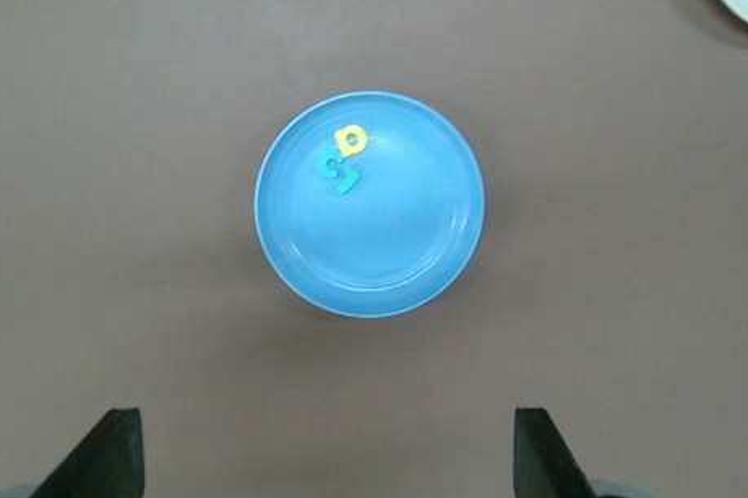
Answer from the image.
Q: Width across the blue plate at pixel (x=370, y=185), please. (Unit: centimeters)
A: 19.6 cm
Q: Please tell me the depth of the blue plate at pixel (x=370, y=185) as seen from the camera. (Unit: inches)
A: 22.0 in
